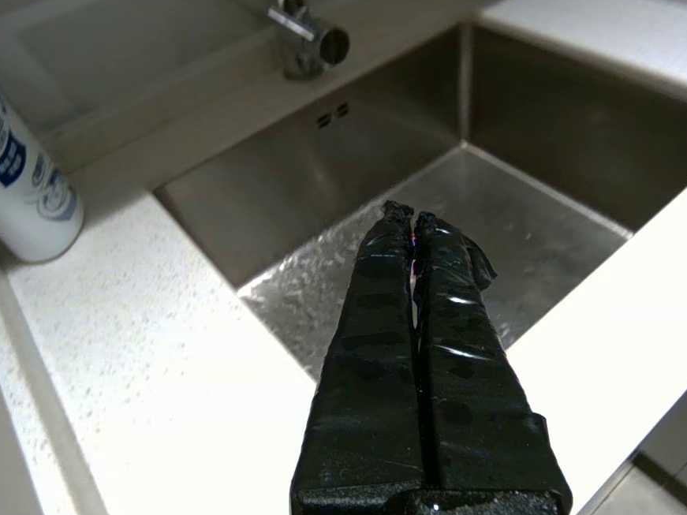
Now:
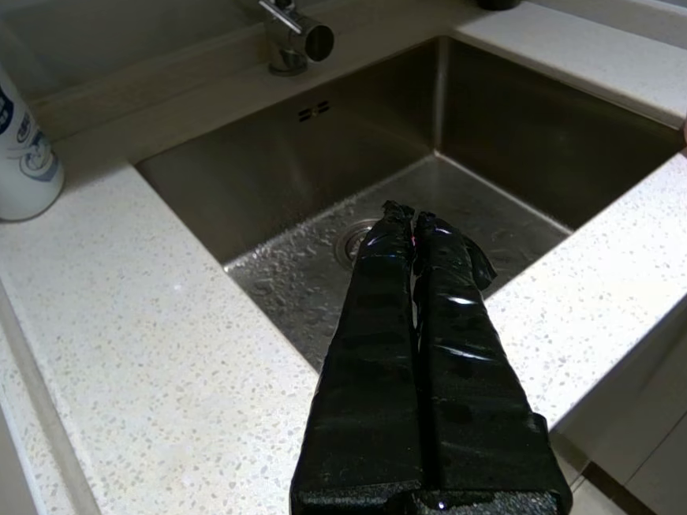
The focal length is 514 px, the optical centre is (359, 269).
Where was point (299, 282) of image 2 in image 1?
[328, 294]
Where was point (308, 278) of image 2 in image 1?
[338, 289]
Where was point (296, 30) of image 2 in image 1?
[310, 37]
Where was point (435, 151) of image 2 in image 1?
[463, 142]
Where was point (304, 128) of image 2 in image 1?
[323, 134]
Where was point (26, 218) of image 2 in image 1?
[49, 259]
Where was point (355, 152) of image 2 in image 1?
[378, 152]
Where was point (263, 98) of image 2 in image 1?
[279, 107]
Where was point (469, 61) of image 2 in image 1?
[494, 46]
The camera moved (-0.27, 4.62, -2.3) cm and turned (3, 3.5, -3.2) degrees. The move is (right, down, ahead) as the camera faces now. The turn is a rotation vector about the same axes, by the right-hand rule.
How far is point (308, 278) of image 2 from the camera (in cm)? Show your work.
In image 1: (338, 289)
Lens distortion: small
With the camera's turn undone = (338, 289) rotated by (-3, -3.5, 3.2) degrees = (304, 314)
Parallax in y = 314 - 278 = 36 px
Pixels from centre = 314 - 269 = 45 px
Depth = (focal length * move down - pixels from centre * move ahead) / parallax = (514 * 4.62 - 45 * (-2.3)) / 36 = (2374.68 - (-103.5)) / 36 = 2478.18 / 36 = 68.8 cm
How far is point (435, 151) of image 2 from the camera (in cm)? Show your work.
In image 1: (463, 142)
Lens distortion: small
With the camera's turn undone = (463, 142) rotated by (-3, -3.5, 3.2) degrees = (436, 176)
Parallax in y = 176 - 151 = 25 px
Pixels from centre = 176 - 269 = -93 px
Depth = (focal length * move down - pixels from centre * move ahead) / parallax = (514 * 4.62 - (-93) * (-2.3)) / 25 = (2374.68 - 213.9) / 25 = 2160.78 / 25 = 86.4 cm
